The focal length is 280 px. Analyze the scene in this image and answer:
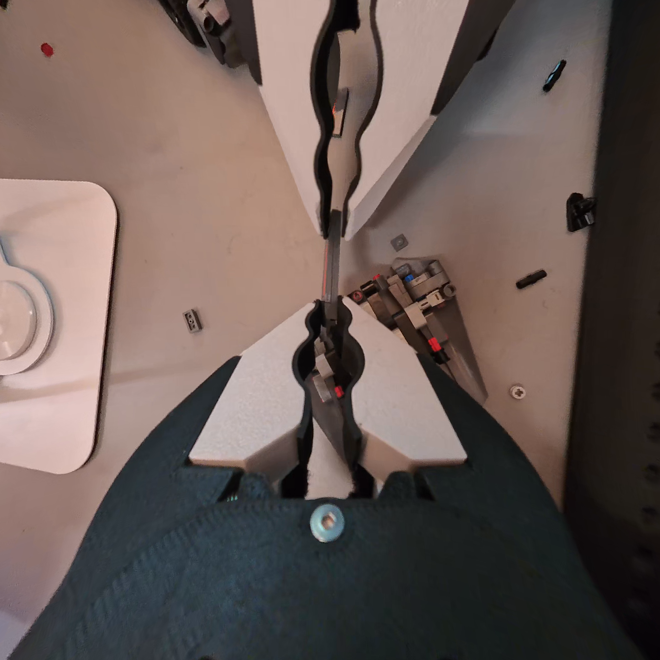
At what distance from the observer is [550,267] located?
0.172 m

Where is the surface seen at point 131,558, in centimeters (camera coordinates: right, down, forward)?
(-3.4, 3.9, 4.8)

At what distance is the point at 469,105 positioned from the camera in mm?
179

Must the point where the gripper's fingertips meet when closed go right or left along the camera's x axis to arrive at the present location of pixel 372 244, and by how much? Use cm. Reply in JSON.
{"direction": "right", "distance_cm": 2.9}

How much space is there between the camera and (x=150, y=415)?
208 mm

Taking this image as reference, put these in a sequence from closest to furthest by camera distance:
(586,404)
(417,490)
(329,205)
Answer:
(417,490), (329,205), (586,404)

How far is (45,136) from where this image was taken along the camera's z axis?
224 mm

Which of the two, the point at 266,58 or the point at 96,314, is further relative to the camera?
the point at 96,314

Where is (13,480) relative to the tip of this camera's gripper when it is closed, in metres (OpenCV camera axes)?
(-0.256, 0.137, 0.072)

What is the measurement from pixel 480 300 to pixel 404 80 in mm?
130

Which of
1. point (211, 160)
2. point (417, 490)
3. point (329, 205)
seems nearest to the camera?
point (417, 490)

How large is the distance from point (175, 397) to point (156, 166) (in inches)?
6.90

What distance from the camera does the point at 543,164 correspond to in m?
0.173

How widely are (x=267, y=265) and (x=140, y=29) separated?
0.695ft

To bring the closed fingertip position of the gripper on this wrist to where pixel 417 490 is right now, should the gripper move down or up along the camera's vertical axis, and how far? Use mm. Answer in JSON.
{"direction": "down", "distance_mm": 50}

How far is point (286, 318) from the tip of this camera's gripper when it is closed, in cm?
5.4

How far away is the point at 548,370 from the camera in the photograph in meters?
0.171

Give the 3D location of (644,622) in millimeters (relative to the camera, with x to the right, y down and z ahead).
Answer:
(163, 152, 144)

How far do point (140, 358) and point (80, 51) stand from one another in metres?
0.249

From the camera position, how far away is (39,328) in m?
0.213

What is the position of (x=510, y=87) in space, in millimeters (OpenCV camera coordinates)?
(115, -154, 176)

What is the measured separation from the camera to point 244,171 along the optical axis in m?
0.201

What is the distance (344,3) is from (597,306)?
18.9cm

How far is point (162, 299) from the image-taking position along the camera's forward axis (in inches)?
8.20

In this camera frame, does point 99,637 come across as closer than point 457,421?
Yes

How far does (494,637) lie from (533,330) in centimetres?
17.6
